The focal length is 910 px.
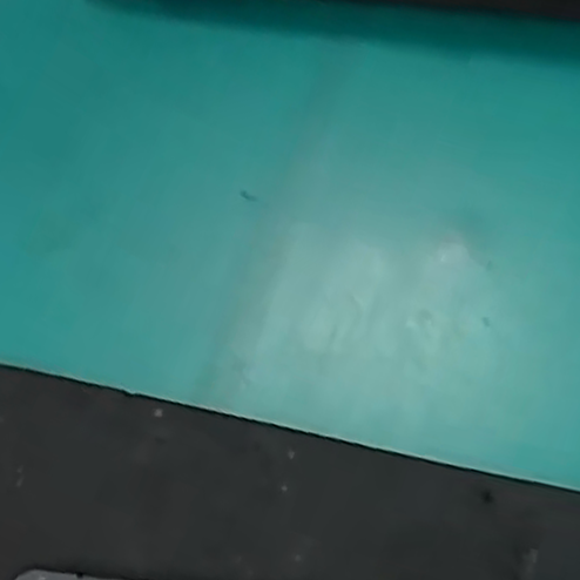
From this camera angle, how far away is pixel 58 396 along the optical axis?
21.7 cm

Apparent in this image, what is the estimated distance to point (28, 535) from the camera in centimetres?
19.9

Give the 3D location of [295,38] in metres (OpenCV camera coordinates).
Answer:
(0.001, -0.084, 0.301)

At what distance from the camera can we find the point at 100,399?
218 millimetres

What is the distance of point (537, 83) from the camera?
0.295 metres

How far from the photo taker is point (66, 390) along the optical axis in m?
0.218

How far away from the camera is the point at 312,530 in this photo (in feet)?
0.664

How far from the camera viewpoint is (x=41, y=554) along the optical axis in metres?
0.197

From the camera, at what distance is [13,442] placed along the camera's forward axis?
210mm

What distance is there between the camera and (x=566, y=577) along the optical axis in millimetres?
200
